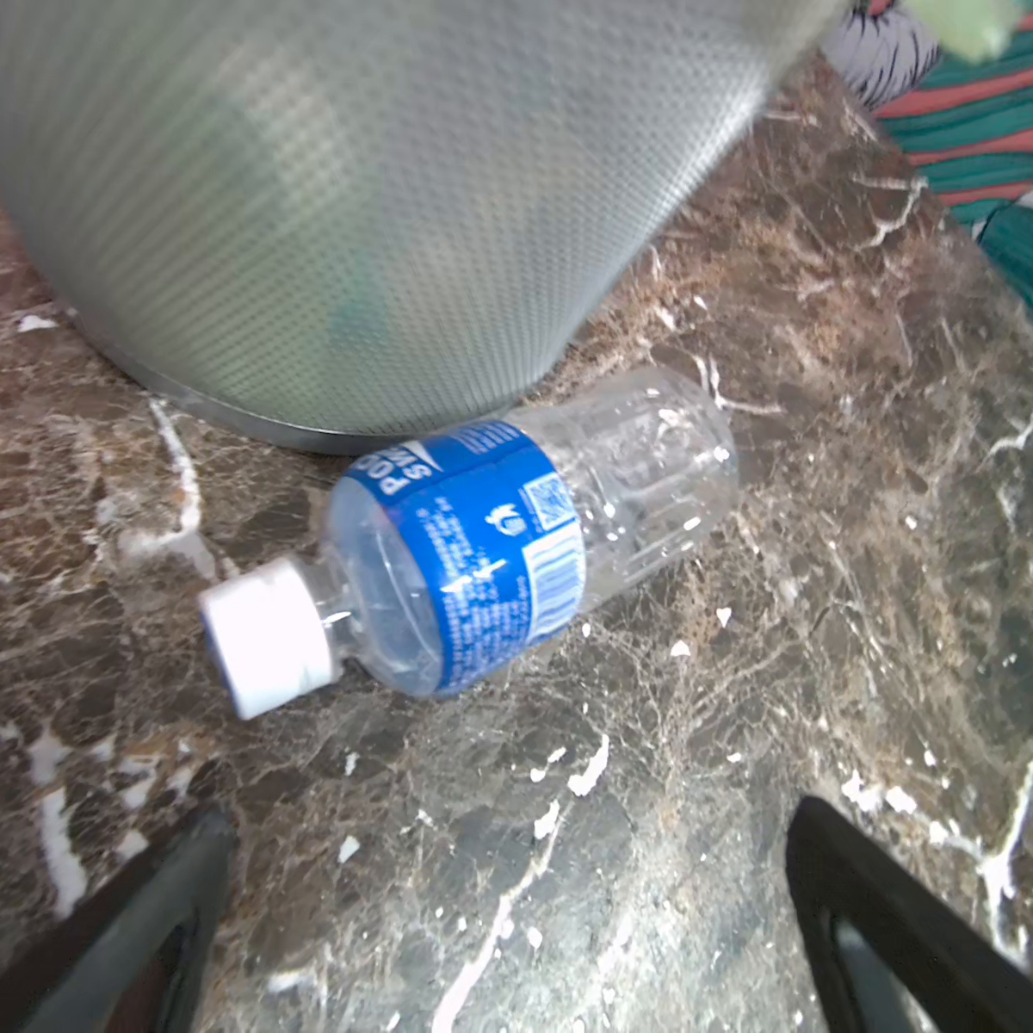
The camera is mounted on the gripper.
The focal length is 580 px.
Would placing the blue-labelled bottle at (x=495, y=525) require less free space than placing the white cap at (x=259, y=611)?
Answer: no
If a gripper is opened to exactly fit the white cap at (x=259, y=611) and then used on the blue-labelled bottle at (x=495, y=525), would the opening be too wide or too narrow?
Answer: too narrow
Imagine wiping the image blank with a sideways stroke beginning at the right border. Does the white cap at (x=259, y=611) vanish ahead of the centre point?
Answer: no
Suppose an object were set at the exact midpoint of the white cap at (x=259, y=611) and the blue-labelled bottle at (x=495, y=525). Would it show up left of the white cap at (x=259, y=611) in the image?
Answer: no
